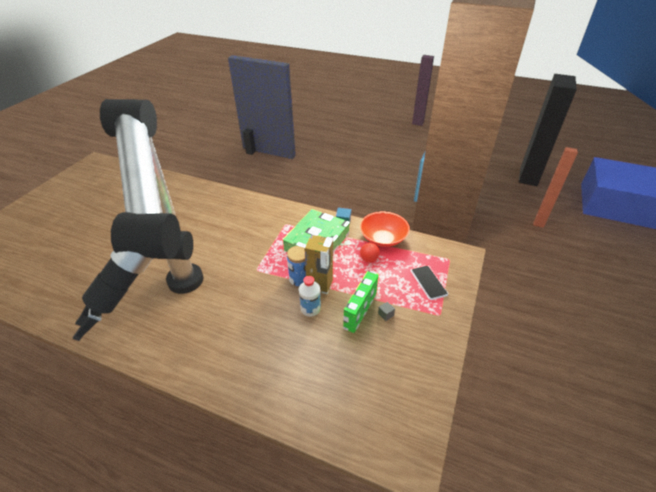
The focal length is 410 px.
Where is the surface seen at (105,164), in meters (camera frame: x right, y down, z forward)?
(-1.071, -0.392, 1.985)

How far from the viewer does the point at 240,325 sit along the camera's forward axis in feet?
4.213

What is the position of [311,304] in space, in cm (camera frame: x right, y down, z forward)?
(-5.2, 18.0, 126.9)

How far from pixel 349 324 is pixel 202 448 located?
42.70 inches

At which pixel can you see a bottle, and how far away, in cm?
(310, 297), 124.5 cm

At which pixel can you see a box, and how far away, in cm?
[360, 301], 123.0 cm

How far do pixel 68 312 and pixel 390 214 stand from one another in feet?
3.814

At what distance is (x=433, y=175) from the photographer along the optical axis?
2440 millimetres

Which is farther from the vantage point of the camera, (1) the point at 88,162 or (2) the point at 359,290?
(1) the point at 88,162

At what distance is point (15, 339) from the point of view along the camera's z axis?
89.24 inches

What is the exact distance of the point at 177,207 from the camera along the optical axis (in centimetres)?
173.3

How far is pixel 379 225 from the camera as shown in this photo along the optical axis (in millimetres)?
1611

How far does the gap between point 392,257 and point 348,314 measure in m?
0.374

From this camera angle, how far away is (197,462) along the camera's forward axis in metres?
1.792

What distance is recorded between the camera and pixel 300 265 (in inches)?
52.25

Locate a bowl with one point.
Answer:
[384, 229]

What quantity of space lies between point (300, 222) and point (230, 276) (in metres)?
0.330

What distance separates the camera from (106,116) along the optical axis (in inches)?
38.76

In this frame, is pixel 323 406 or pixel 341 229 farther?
pixel 341 229

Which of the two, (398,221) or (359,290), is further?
(398,221)
